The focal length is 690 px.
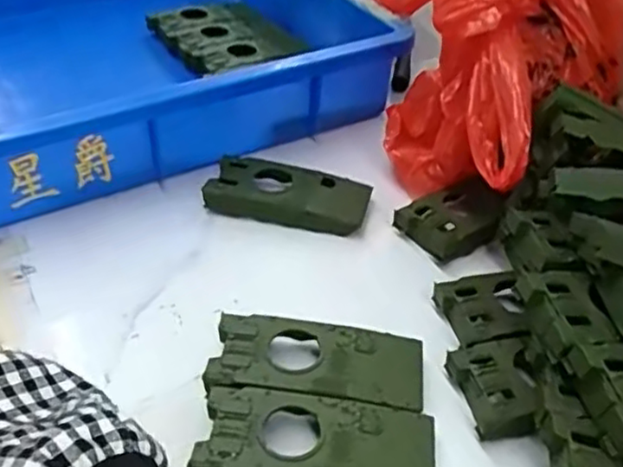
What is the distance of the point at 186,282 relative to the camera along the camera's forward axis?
41.0cm

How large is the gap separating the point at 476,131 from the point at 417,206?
0.060m

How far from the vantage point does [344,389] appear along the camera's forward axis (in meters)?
0.327

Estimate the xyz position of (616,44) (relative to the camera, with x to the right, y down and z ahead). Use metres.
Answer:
(0.191, -0.118, 0.424)

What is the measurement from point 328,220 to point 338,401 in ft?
0.477

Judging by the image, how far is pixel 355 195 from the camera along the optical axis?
17.92 inches

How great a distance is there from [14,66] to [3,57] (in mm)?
12

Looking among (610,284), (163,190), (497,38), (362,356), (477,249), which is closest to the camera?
(610,284)

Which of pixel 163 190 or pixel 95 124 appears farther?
pixel 163 190

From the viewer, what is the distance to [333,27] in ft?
1.868

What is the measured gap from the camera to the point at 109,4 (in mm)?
746

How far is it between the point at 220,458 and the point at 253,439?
0.017m

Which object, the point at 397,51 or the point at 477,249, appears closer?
the point at 477,249

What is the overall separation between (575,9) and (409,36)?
0.451ft

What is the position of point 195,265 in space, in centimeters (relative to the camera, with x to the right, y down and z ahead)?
(-7.0, 2.0, 42.1)

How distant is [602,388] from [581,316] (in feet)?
0.127

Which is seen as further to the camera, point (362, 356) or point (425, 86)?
point (425, 86)

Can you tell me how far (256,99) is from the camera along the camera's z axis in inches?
18.39

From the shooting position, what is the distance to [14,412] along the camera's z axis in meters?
0.264

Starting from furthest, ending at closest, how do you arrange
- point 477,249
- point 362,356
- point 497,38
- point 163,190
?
1. point 163,190
2. point 477,249
3. point 497,38
4. point 362,356

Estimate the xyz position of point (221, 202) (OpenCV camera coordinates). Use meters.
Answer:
(-0.059, -0.020, 0.455)

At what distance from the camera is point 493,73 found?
1.272ft

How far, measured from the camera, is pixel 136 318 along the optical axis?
0.383 meters
